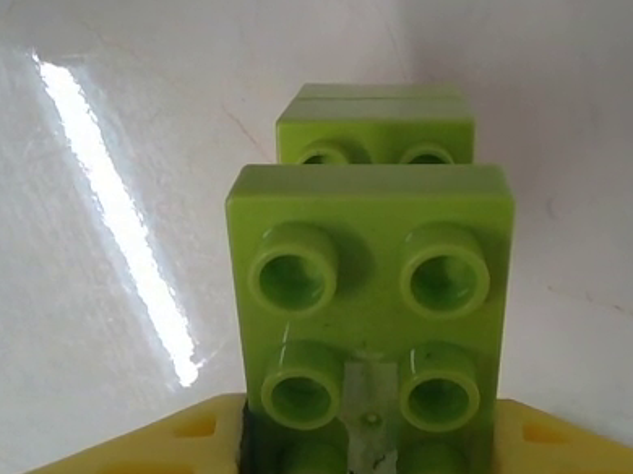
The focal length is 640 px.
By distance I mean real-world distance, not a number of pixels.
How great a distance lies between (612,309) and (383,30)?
0.108 meters

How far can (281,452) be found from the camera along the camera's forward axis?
3.29 inches

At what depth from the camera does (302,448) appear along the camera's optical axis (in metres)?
0.082

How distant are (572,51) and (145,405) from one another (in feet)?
0.566

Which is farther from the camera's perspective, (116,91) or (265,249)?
(116,91)

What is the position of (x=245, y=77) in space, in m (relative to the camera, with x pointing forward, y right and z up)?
(0.173, -0.019, 0.043)

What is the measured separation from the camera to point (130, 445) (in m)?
0.079

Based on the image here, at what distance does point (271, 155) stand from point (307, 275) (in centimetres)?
11.2

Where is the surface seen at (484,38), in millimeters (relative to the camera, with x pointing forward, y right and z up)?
(162, 44, 52)

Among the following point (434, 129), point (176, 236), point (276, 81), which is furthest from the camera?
point (176, 236)

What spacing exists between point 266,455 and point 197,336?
0.414 ft

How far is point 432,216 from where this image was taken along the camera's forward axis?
0.068m

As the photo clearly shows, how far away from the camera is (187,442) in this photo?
0.258 feet

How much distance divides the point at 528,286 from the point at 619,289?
27 mm

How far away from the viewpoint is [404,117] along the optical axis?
0.095m

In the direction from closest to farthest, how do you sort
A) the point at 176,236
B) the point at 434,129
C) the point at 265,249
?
the point at 265,249
the point at 434,129
the point at 176,236

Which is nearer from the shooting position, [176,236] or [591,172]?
[591,172]

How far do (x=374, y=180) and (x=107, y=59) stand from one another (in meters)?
0.128

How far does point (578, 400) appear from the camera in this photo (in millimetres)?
203

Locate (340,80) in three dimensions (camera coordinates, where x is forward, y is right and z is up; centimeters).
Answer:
(17.0, 0.6, 4.2)

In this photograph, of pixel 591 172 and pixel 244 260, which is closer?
pixel 244 260

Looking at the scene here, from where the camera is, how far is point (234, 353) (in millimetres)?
208

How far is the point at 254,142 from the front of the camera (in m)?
0.180
